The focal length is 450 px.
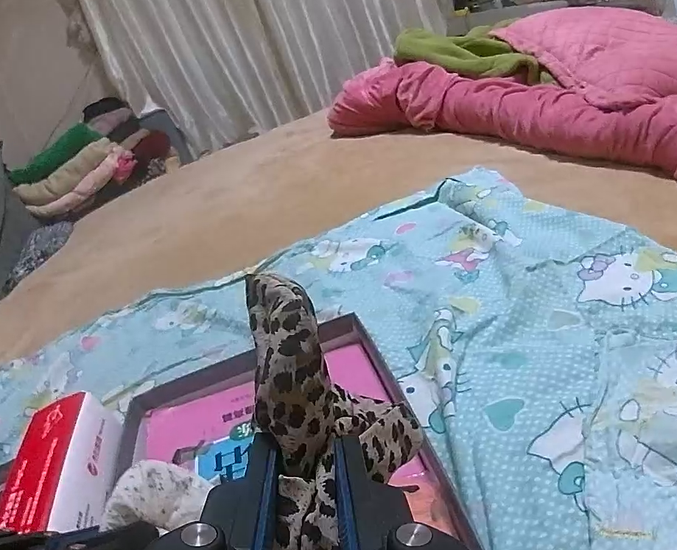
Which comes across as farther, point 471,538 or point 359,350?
point 359,350

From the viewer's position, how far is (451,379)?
31.0 cm

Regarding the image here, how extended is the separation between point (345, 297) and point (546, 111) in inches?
19.12

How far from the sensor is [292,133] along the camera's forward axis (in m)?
1.56

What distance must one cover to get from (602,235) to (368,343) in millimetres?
270

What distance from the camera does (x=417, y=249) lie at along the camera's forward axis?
0.54 meters

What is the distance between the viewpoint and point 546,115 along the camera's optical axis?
666 mm

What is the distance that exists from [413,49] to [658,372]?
967mm

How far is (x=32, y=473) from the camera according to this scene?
25.5 cm

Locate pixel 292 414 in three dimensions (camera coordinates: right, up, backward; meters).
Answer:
(-0.013, -0.039, -0.122)

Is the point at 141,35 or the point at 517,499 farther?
the point at 141,35

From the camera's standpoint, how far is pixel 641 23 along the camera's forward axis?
0.72 meters

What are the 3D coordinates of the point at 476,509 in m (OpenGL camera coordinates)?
(0.084, -0.134, -0.232)

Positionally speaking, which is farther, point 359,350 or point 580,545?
point 359,350

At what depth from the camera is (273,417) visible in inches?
4.77

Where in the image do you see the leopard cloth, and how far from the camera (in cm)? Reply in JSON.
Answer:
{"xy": [297, 370], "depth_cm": 12.6}

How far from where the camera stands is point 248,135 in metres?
2.85

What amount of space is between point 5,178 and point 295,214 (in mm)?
1644
